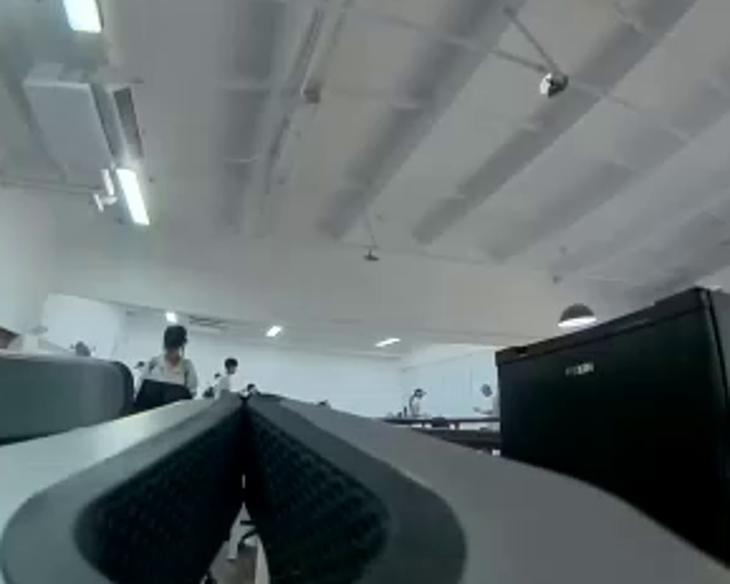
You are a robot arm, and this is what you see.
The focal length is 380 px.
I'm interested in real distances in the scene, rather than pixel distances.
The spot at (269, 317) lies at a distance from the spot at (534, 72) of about 4.47 m.
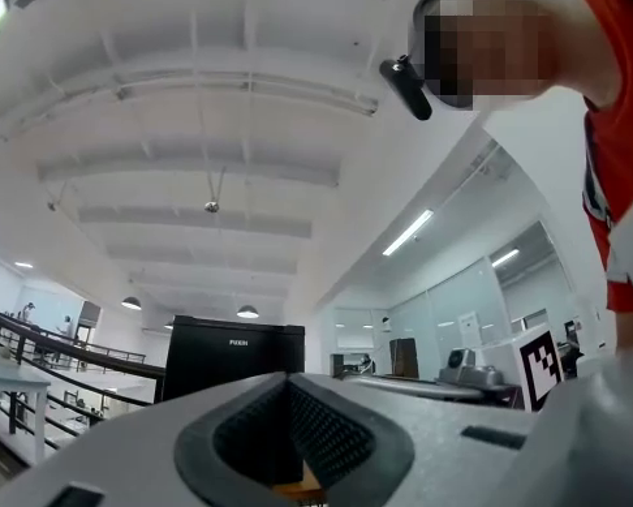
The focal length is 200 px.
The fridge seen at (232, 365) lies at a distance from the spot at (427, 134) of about 1.83 m.
